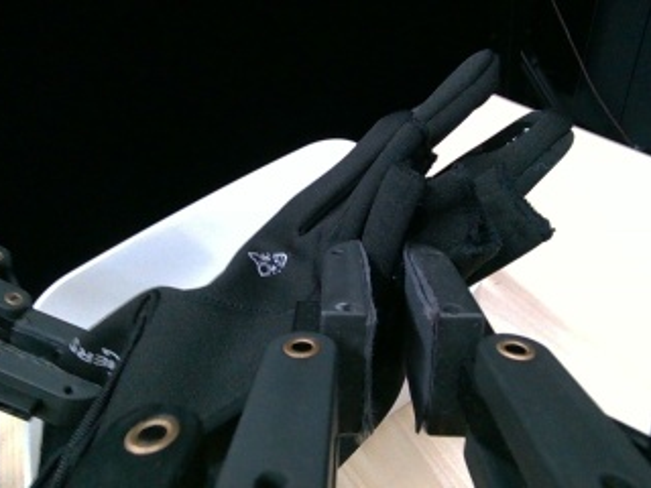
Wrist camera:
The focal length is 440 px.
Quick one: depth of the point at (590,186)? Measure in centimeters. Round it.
39 centimeters
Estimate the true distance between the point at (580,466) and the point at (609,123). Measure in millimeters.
1456 millimeters
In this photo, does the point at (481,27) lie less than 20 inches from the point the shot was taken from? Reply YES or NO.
NO
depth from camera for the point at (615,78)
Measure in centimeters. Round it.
114 centimeters
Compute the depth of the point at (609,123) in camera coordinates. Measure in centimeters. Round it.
122 centimeters
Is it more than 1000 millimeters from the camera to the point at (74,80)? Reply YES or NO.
NO
